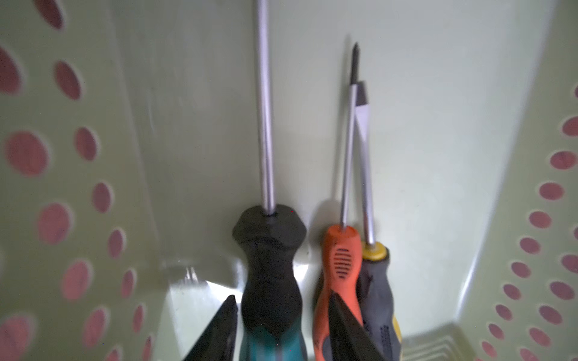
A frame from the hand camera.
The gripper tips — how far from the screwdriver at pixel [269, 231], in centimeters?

I'd put it at 3.7 centimeters.

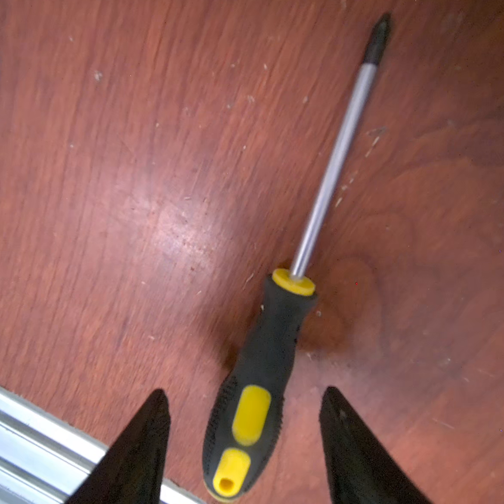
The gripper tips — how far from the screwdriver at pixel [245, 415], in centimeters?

I'd put it at 0.4 centimeters.

